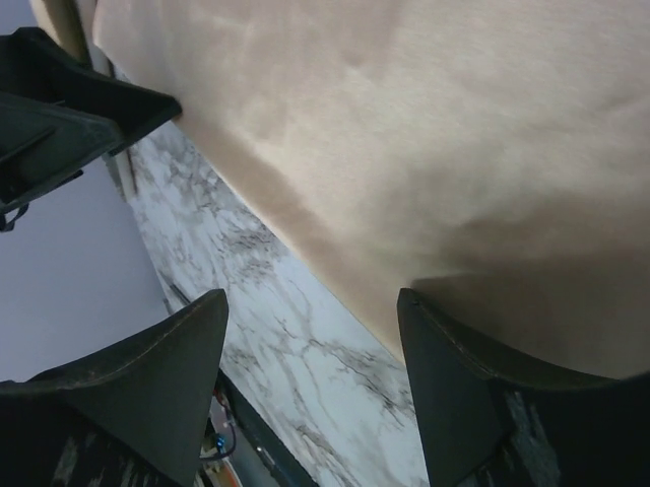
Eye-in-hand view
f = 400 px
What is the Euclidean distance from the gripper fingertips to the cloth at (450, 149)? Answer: Approximately 7.3 cm.
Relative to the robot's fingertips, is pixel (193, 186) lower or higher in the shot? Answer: Higher.
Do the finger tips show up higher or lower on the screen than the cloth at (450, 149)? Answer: Lower.
